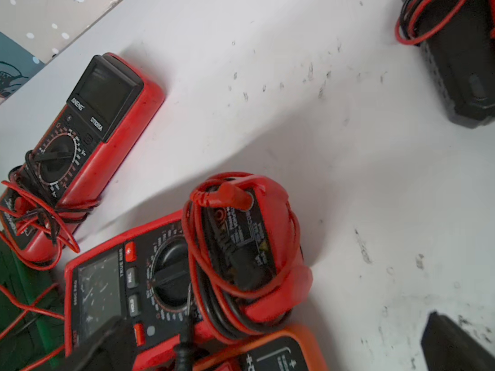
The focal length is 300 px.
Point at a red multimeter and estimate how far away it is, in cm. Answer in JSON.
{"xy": [75, 159], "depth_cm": 27.5}
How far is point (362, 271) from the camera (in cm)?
19.0
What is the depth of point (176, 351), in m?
0.157
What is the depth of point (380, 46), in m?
0.228
